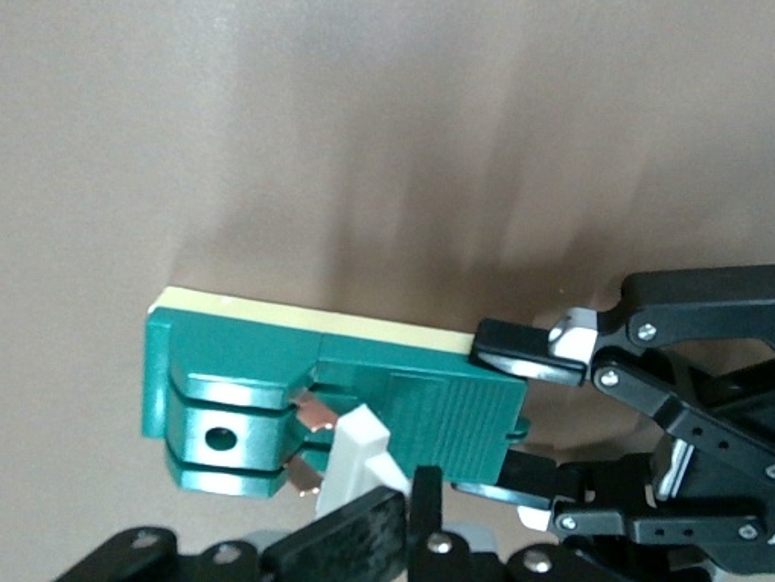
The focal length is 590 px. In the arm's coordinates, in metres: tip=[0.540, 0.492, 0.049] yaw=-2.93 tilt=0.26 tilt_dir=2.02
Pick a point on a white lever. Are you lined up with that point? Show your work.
White lever: at (360, 456)
Where the gripper would land: (402, 449)
Error right in the image ≈ -0.010 m
Error up in the image ≈ 0.024 m
Image right, in the arm's axes = (cos(yaw), sin(yaw)) = (cos(-2.93), sin(-2.93)) = (-0.978, -0.210)
Image up, in the arm's axes = (-sin(yaw), cos(yaw)) = (0.210, -0.978)
Move = error right × image right + error up × image up = -0.010 × (-0.978, -0.210) + 0.024 × (0.210, -0.978) = (0.015, -0.021) m
Goal = tip + move = (0.540, 0.492) + (0.015, -0.021) = (0.555, 0.471) m
Length of the move = √(0.015² + (-0.021)²) = 0.026 m
Lined up (within 0.02 m)? 0.026 ≥ 0.02, so no
